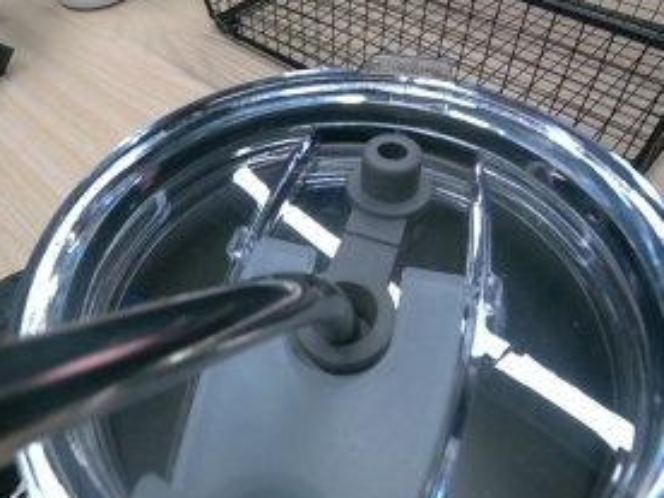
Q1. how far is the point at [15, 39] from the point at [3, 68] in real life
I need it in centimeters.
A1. Around 5.8cm.

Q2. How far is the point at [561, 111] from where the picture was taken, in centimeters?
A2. Around 34.3cm.

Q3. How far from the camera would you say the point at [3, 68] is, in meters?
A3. Around 0.373m.

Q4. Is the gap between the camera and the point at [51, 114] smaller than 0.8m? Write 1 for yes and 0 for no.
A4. 1

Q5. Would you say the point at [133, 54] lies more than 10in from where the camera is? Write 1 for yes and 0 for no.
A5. 1

